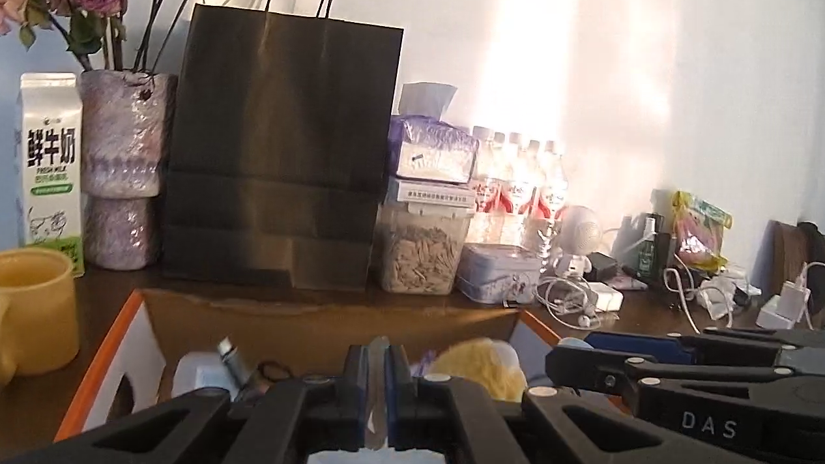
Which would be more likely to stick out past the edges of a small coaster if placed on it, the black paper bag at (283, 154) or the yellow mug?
The black paper bag.

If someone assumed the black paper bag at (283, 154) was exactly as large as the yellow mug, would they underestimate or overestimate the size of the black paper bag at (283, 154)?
Underestimate.

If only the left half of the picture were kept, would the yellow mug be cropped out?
No.

